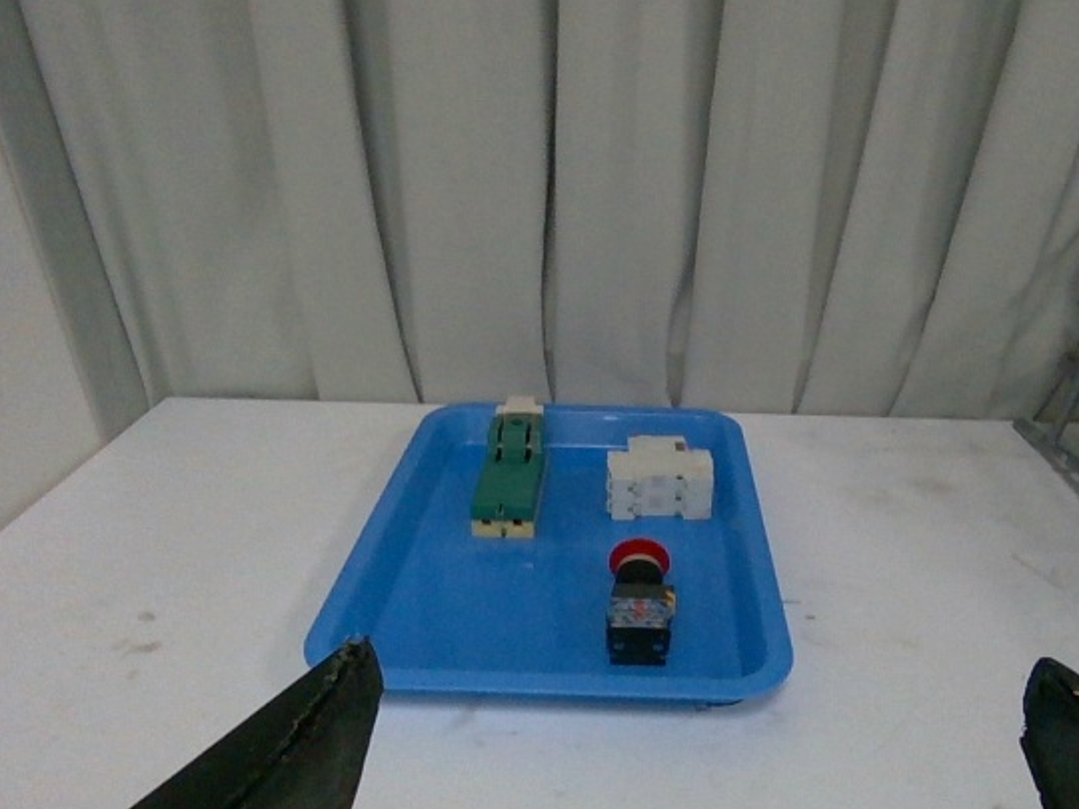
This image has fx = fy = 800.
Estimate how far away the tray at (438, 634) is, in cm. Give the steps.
Physical span: about 26.1 cm
Edge pixels: (356, 544), (771, 560)
Span in pixels = sqrt((771 - 356)^2 + (560 - 544)^2) = 415 px
Distance = focal length * physical span / span in pixels = 800 * 26.1 / 415 = 50.3 cm
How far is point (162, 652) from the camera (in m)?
0.46
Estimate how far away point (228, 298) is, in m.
0.66
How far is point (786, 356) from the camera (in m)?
0.68
